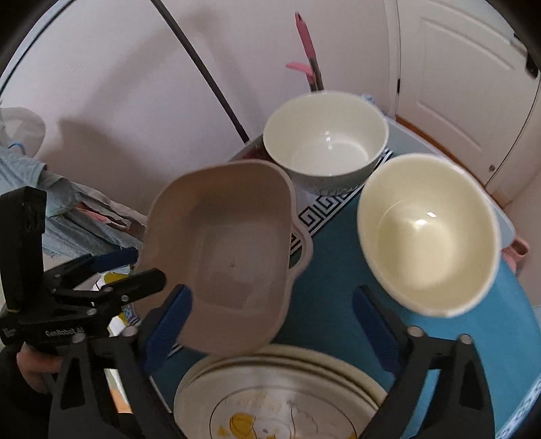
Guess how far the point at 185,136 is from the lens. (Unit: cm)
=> 51.3 cm.
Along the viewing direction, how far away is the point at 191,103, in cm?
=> 45.0 cm.
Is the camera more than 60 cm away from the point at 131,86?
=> No.
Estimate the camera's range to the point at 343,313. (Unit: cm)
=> 13.3 cm.
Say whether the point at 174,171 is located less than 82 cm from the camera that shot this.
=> Yes.
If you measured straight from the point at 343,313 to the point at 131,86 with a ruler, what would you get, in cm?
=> 58.6 cm.
